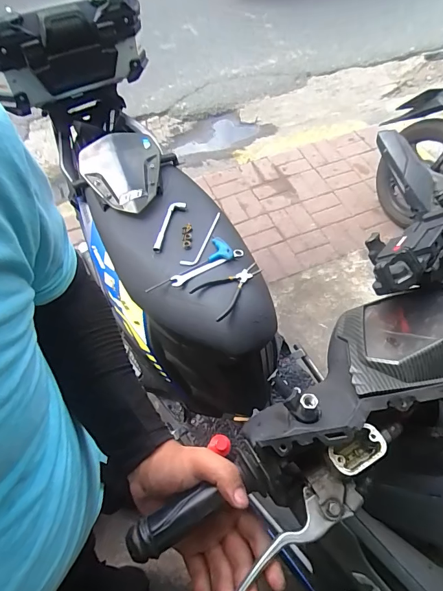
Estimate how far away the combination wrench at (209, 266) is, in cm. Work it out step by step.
Opposite edges: (171, 283), (243, 252)
True size parallel to the image plane ≈ 17.2 cm
Size in pixels = √((243 − 171)² + (283 − 252)²) = 78 px
Focal length ≈ 380 px
Distance from the camera = focal length × true size / size in pixels = 380 × 17.2 / 78 = 83.8 cm
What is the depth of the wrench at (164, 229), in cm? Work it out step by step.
Opposite edges: (182, 202), (153, 250)
True size parallel to the image plane ≈ 13.4 cm
Size in pixels = √((182 − 153)² + (250 − 202)²) = 56 px
Distance from the camera = focal length × true size / size in pixels = 380 × 13.4 / 56 = 90.9 cm
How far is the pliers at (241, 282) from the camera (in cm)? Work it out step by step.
Opposite edges: (189, 293), (260, 270)
True size parallel to the image plane ≈ 15.5 cm
Size in pixels = √((260 − 189)² + (293 − 270)²) = 75 px
Distance from the camera = focal length × true size / size in pixels = 380 × 15.5 / 75 = 78.5 cm
